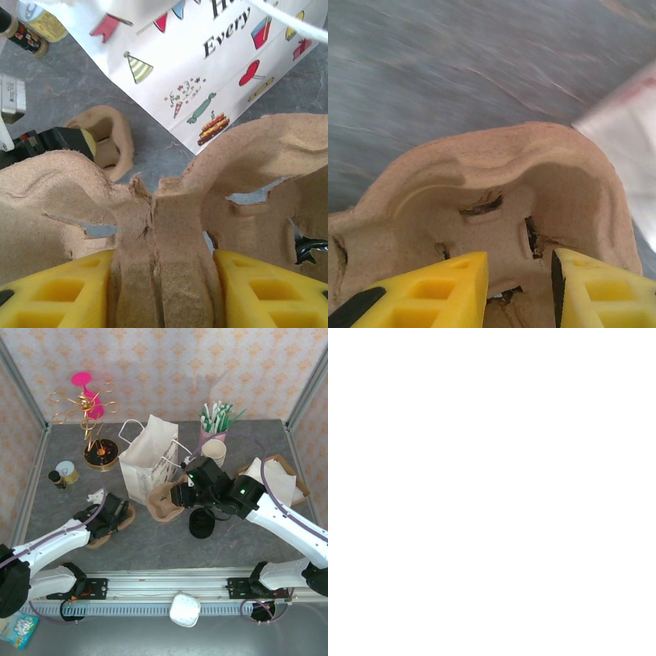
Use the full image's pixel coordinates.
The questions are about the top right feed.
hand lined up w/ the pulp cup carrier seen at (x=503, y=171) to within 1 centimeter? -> no
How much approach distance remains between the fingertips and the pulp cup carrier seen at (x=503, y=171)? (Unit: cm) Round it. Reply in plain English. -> Measured along the approach axis, the fingertips are short of the pulp cup carrier seen at (x=503, y=171) by 2 centimeters.
